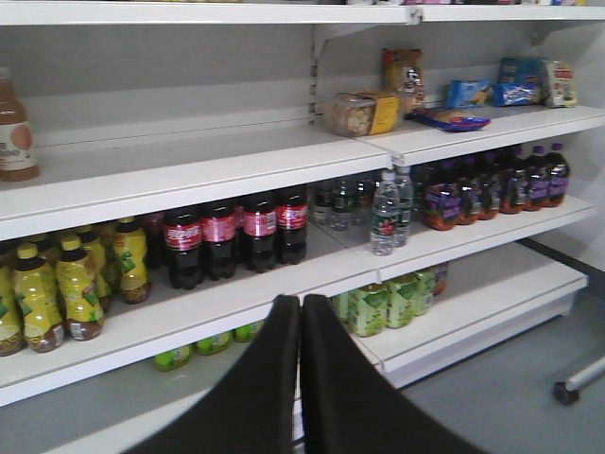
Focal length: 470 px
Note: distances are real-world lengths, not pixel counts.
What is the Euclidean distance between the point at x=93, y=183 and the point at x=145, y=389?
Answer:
54.3 centimetres
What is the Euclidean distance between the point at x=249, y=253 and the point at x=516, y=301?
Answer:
91.2 centimetres
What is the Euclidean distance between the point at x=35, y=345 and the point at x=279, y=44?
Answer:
84.9 centimetres
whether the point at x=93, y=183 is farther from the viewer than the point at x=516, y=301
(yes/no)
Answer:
No
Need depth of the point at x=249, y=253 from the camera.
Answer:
111.2 centimetres
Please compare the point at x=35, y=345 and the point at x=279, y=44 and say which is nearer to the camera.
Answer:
The point at x=35, y=345
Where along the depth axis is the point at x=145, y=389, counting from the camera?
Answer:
111.2 centimetres
